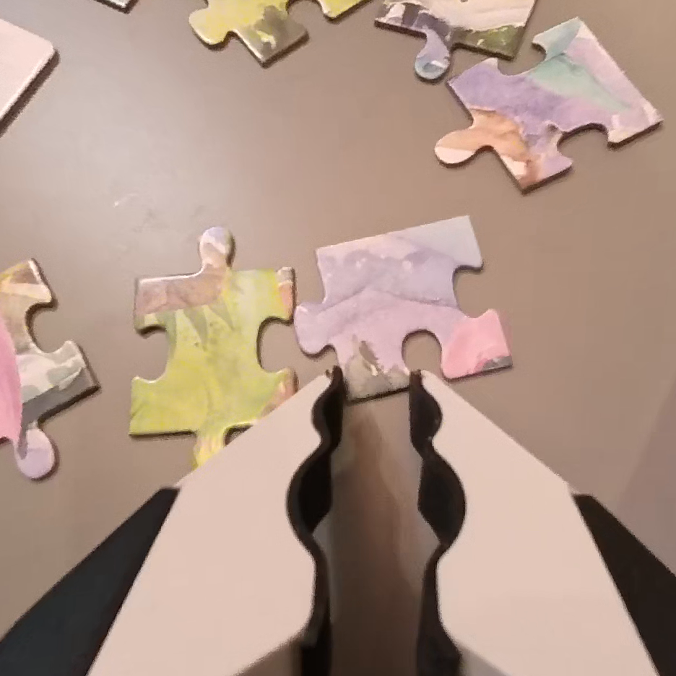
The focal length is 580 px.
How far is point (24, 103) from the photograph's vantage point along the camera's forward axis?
208 mm

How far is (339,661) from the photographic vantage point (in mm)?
129

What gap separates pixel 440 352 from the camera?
0.518 ft

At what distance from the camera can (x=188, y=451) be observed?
15.5cm

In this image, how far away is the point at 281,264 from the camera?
6.85 inches

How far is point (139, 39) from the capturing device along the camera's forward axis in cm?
21.3

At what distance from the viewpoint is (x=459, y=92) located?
0.621 ft
